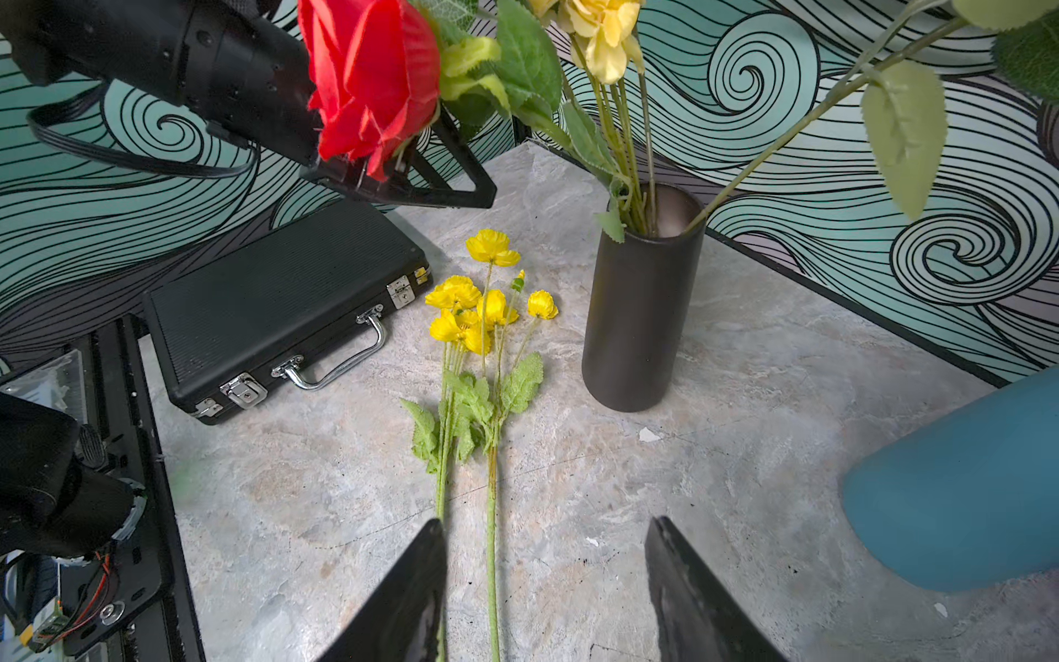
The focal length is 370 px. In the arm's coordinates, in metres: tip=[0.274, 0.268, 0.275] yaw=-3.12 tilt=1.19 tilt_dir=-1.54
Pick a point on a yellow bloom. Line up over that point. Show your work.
Yellow bloom: at (487, 246)
Where the gripper would land: (548, 634)
Error right in the picture ≈ -0.070 m
Error up in the picture ≈ 0.350 m
Picture right, in the arm's axes = (cos(yaw), sin(yaw)) = (cos(-3.12), sin(-3.12)) = (-1.000, -0.022)
Picture up, in the arm's axes = (-sin(yaw), cos(yaw)) = (0.022, -1.000)
Move = error right * picture right + error up * picture up = -0.070 * (-1.000, -0.022) + 0.350 * (0.022, -1.000) = (0.078, -0.348) m
Target = tip + move = (0.274, 0.268) + (0.078, -0.348) = (0.352, -0.080) m
Distance to move = sqrt(0.078^2 + (-0.348)^2) = 0.357 m
Already lined up (within 0.02 m)? 0.357 >= 0.02, so no
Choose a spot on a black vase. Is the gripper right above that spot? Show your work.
Black vase: at (645, 270)
Where the gripper would land: (548, 634)
Error right in the picture ≈ 0.075 m
Error up in the picture ≈ 0.186 m
Picture right, in the arm's axes = (cos(yaw), sin(yaw)) = (cos(-3.12), sin(-3.12)) = (-1.000, -0.022)
Picture up, in the arm's axes = (-sin(yaw), cos(yaw)) = (0.022, -1.000)
Move = error right * picture right + error up * picture up = 0.075 * (-1.000, -0.022) + 0.186 * (0.022, -1.000) = (-0.071, -0.188) m
Target = tip + move = (0.274, 0.268) + (-0.071, -0.188) = (0.203, 0.080) m
Distance to move = sqrt((-0.071)^2 + (-0.188)^2) = 0.201 m
Lined up (within 0.02 m)? 0.201 >= 0.02, so no
